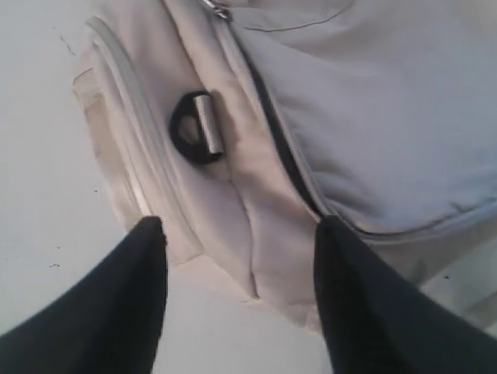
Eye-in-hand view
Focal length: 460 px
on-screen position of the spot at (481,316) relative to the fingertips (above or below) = below
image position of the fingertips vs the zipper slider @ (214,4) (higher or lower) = lower
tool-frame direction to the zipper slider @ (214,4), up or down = up
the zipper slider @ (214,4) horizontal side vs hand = left
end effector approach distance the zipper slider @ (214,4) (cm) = 21.6
